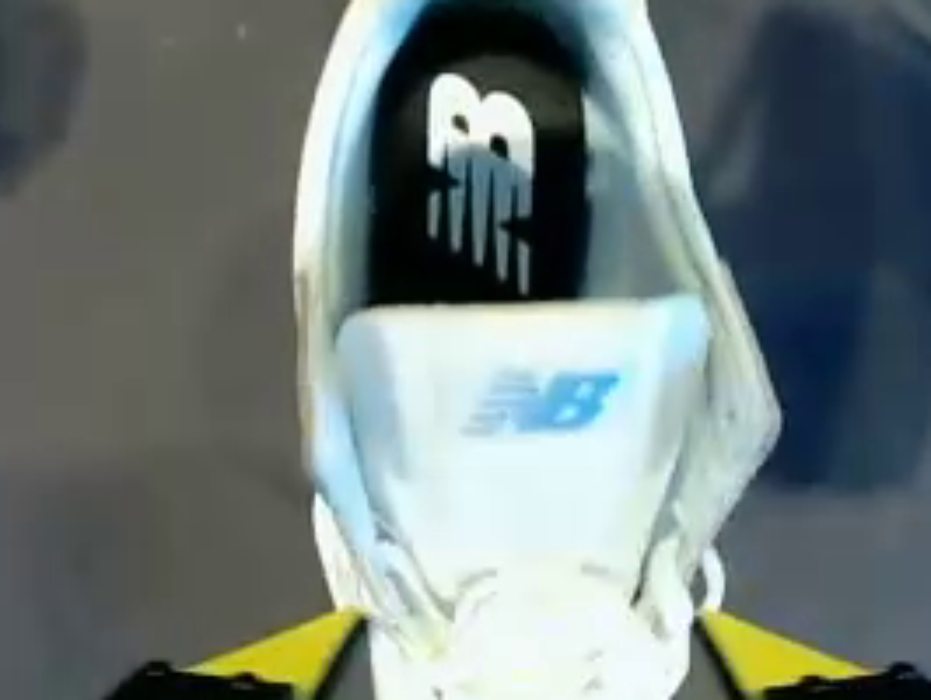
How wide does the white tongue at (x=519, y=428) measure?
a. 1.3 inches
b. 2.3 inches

b

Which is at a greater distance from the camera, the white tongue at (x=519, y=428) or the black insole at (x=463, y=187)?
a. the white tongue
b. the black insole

b

